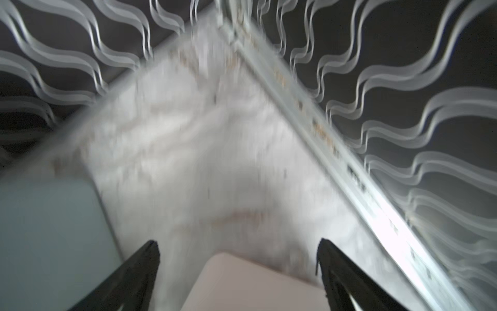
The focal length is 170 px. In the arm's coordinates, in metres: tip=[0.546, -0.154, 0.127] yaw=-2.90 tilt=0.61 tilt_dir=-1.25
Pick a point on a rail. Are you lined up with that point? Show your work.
Rail: pixel (382, 221)
Spot straight below the gripper: (246, 212)
Gap right in the image ≈ 0.156 m
Gap up in the image ≈ -0.007 m
Image right, in the arm's axes = (cos(yaw), sin(yaw)) = (cos(-2.90), sin(-2.90)) = (-0.971, -0.239)
Image up, in the arm's axes = (-sin(yaw), cos(yaw)) = (0.239, -0.971)
Move = gap right × image right + gap up × image up = 0.156 × (-0.971, -0.239) + (-0.007) × (0.239, -0.971) = (-0.153, -0.030) m
Goal = tip + move = (0.546, -0.154) + (-0.153, -0.030) = (0.393, -0.184) m
Length of the move = √((-0.153)² + (-0.030)²) = 0.156 m
Lined up (within 0.02 m)? 0.156 ≥ 0.02, so no
